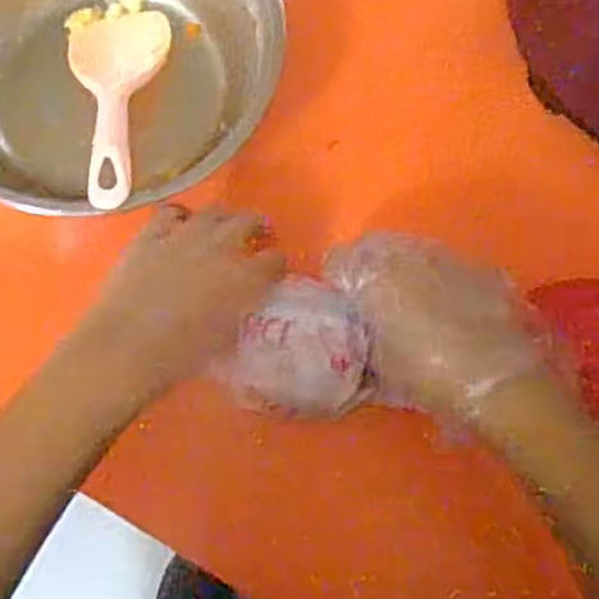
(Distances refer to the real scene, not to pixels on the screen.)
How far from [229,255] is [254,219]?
0.085 feet

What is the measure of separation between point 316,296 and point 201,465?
4.47 inches

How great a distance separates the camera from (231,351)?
479 mm

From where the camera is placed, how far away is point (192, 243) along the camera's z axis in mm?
473

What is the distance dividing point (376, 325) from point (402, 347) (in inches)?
0.73

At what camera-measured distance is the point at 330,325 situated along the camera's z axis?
1.571 ft

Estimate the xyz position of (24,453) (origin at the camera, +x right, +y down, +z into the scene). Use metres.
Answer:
(-0.125, 0.069, 0.382)

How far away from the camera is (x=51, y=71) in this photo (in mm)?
575

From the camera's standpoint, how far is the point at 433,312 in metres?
0.465

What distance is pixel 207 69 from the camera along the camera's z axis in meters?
0.543

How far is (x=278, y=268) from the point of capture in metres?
0.480

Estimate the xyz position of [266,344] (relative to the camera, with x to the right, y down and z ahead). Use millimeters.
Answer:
(-19, 25, 480)

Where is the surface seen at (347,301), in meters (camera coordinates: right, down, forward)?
(0.027, 0.000, 0.477)

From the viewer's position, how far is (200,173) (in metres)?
0.484

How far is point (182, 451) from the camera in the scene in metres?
0.471
